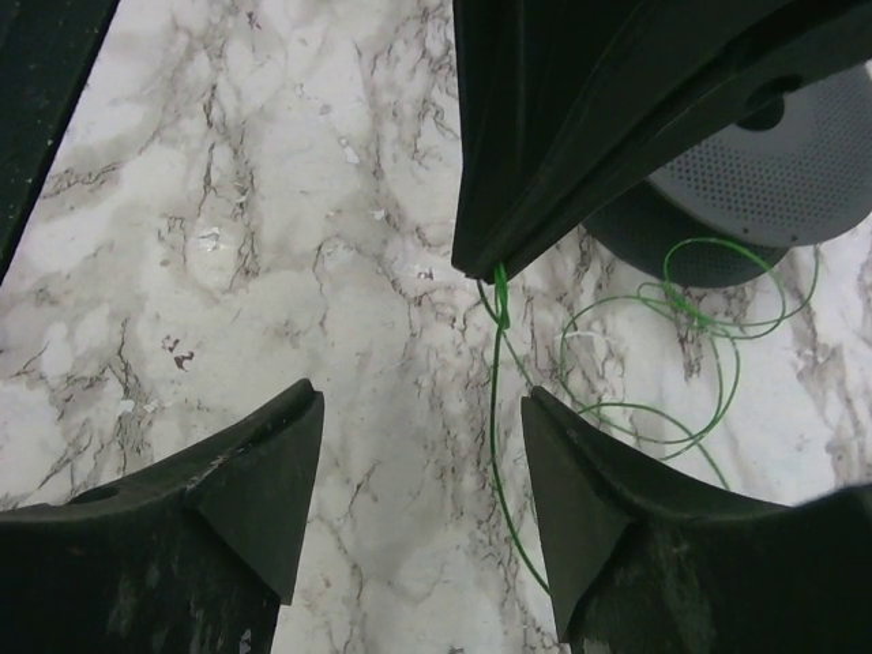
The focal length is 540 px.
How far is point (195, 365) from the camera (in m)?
0.27
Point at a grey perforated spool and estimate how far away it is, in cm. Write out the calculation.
Position in the image: (788, 184)
Edge pixels: (761, 131), (819, 240)
Span in the image = √((819 − 761)² + (240 − 131)²) = 123 px
Actual span ≈ 7.0 cm
Distance from the camera = focal length × actual span / span in the image = 540 × 7.0 / 123 = 30.7 cm
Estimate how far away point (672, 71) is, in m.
0.09
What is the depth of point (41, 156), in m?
0.28
